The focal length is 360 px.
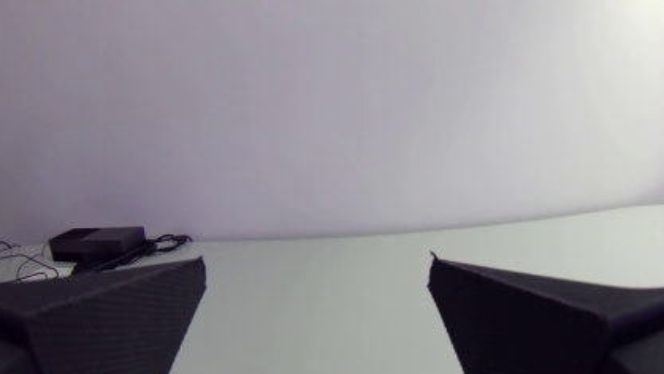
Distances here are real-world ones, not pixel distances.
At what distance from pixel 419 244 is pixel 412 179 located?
14.5 centimetres

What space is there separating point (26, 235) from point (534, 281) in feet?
4.24

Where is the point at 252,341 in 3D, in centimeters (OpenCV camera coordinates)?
(-9.6, 19.2, 40.9)

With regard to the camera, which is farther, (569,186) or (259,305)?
(569,186)

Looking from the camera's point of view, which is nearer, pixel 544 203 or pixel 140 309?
pixel 140 309

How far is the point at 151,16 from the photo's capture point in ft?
2.30

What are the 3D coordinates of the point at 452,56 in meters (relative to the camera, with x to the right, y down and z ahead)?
(0.258, -0.274, 0.700)

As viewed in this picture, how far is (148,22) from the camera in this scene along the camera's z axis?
0.70 m

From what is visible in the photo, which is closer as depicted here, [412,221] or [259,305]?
[259,305]

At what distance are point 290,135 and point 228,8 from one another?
316 mm

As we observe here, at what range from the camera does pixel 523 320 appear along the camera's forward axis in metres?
0.06

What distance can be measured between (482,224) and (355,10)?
0.55 metres

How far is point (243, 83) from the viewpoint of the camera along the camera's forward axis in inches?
28.79

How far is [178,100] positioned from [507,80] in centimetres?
73.8

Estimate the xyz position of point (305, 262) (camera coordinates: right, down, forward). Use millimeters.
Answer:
(-50, 141, 664)

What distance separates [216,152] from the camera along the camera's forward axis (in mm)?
768

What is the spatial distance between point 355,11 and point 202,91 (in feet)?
1.23

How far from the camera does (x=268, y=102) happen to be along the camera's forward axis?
73.9 cm

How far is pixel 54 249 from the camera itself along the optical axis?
65.5 cm

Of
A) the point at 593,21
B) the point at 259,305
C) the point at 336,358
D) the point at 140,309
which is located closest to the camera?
the point at 140,309

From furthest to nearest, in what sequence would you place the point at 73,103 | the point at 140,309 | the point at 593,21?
1. the point at 73,103
2. the point at 593,21
3. the point at 140,309

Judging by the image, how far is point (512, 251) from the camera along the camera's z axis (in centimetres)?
59.5

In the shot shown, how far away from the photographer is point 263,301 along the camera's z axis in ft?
1.69
